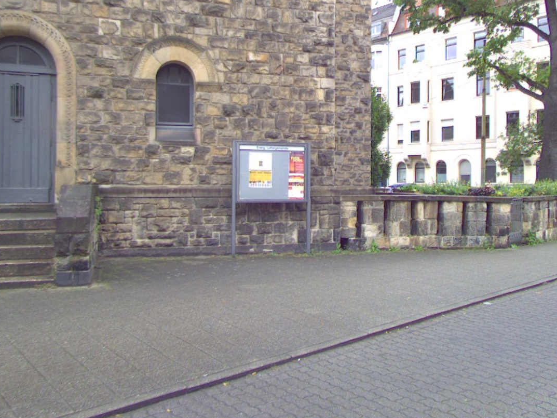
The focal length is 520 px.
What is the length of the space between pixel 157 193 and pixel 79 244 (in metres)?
2.53

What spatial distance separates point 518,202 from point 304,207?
532 centimetres

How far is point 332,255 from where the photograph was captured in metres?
9.51

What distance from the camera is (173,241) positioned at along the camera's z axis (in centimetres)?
904

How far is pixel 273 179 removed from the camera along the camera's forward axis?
9.34 meters

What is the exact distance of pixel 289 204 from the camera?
968cm

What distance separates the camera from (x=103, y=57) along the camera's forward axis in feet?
28.6

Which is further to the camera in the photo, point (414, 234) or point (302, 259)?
point (414, 234)

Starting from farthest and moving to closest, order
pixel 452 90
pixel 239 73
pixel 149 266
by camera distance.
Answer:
pixel 452 90 → pixel 239 73 → pixel 149 266

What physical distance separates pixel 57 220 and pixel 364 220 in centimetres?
571

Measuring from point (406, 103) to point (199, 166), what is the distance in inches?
1682

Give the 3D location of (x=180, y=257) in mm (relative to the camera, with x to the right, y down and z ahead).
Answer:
(-1685, 793, 8957)

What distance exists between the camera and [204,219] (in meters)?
9.24

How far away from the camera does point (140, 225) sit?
8934 millimetres

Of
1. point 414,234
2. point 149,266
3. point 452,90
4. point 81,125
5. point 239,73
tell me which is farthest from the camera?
point 452,90

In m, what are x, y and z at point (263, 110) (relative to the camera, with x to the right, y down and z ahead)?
(-0.27, -1.77, 9.54)

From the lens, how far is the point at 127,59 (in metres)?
8.84

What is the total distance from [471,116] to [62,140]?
4199cm

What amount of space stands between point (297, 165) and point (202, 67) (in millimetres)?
2418

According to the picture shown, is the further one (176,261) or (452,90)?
(452,90)

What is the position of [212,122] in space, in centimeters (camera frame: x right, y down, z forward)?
(-120, -151, 928)

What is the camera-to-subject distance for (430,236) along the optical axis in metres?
10.5

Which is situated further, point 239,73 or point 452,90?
point 452,90
